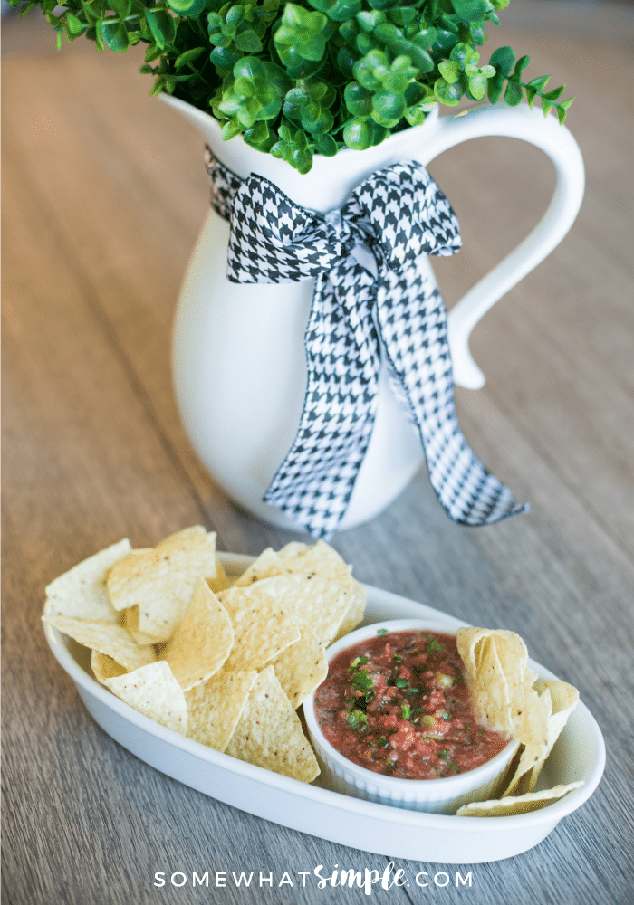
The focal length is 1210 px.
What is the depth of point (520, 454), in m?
0.824
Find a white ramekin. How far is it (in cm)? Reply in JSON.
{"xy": [396, 785], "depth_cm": 55.7}
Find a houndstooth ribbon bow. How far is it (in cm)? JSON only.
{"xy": [361, 333], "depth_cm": 64.7}
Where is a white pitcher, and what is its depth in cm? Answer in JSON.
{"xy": [273, 319], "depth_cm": 64.9}
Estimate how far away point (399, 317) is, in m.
0.654
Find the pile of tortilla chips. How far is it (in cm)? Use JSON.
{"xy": [214, 637], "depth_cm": 61.0}
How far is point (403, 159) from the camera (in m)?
0.617
